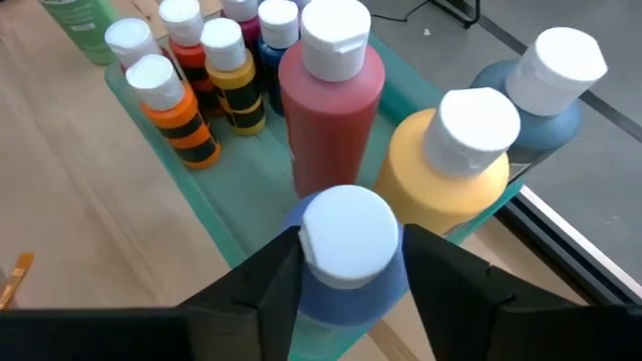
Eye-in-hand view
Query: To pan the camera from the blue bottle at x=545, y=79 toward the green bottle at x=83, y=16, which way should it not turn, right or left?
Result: Right.
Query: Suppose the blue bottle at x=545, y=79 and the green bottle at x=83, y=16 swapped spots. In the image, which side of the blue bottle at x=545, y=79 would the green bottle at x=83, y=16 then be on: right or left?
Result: Right.
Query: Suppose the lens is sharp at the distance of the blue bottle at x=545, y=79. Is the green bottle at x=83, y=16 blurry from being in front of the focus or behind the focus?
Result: Behind the focus.
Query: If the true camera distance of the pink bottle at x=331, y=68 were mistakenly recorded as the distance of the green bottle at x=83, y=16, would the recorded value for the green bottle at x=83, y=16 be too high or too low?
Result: Too low.
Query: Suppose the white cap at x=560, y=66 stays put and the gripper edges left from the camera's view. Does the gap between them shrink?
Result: No.
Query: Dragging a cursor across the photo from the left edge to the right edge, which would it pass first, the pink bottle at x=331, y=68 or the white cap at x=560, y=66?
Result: The pink bottle.
